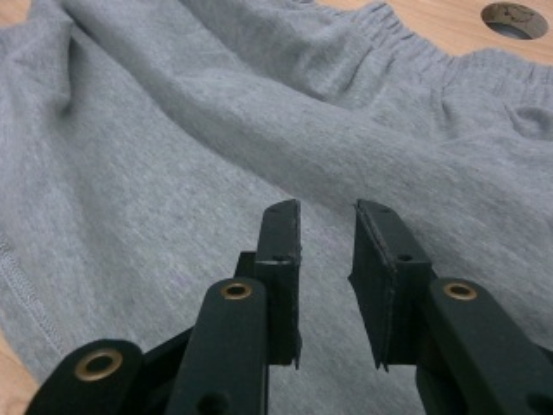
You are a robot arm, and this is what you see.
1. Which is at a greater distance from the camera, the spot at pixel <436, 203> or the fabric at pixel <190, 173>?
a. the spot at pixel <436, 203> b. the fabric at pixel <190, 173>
b
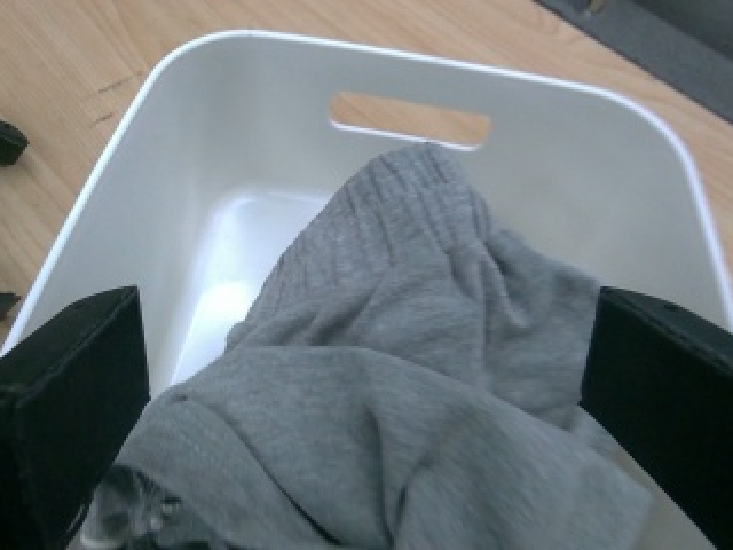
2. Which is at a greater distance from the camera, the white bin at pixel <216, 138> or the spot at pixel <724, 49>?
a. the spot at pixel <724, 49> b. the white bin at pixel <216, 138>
a
